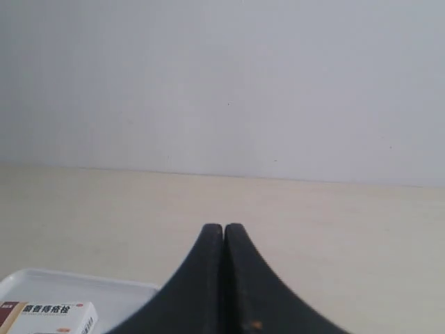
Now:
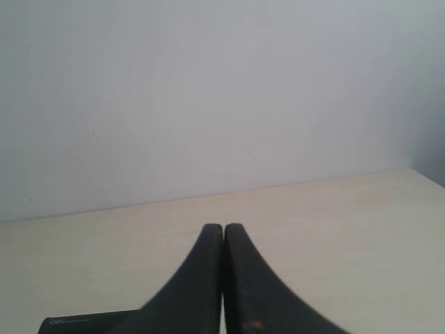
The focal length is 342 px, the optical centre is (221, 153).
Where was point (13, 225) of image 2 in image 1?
[154, 175]
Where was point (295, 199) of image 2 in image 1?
[437, 209]
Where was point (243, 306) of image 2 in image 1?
on the gripper
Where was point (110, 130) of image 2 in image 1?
[248, 105]
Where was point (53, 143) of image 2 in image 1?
[195, 111]
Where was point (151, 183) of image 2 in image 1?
[278, 161]
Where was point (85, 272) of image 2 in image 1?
hidden
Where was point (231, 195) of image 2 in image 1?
[359, 189]
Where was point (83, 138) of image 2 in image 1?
[222, 110]
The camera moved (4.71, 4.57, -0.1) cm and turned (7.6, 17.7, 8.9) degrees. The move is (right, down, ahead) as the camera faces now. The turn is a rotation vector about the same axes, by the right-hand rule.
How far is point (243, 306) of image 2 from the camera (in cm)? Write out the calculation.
Same point in image 1: it moves with the camera, so can't triangulate
Estimated depth ~ 7.0 cm
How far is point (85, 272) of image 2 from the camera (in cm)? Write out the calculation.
Same point in image 1: hidden, so can't triangulate
Estimated depth ~ 50.1 cm
